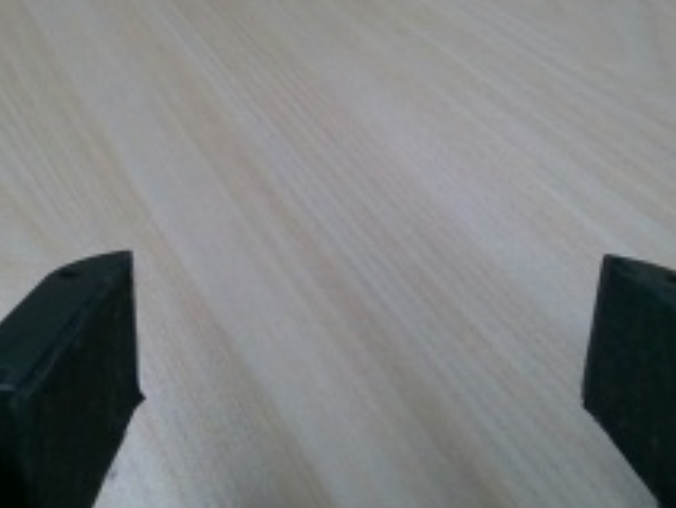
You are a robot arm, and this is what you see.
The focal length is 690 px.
Input: How far away does the point at 566,411 sit from the point where this was shot?
A: 0.077 m
B: 0.135 m
C: 0.044 m
Output: B
Input: Please tell me the depth of the point at 344,423 as seen from the camera.
A: 0.048 m
B: 0.136 m
C: 0.081 m
Output: B
Input: closest to cam between the point at 512,122 and the point at 487,490?
A: the point at 487,490
B: the point at 512,122
Output: A
Input: Distance between the point at 344,423 and the point at 566,411 please
A: 0.020 m
B: 0.043 m
Output: B
Input: Distance between the point at 487,490 and the point at 626,14 please
A: 0.067 m
B: 0.142 m
Output: B
